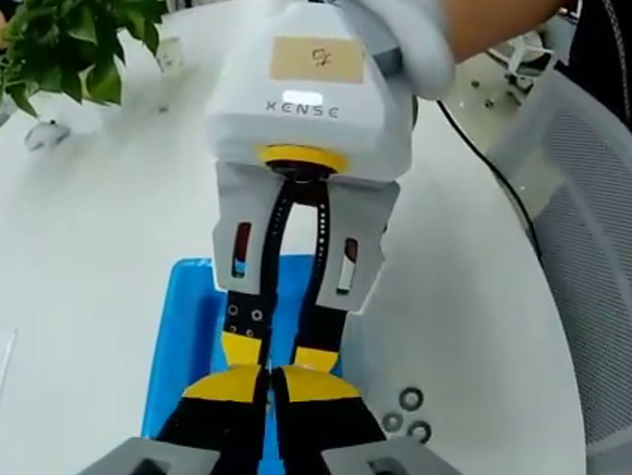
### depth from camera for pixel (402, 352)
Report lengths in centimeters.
23.4 cm.

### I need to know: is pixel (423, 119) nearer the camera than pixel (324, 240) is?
Nope.

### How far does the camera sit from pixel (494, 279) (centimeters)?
27.1 cm.

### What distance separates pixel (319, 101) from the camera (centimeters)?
7.8 cm.

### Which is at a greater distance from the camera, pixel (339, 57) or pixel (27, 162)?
Pixel (27, 162).

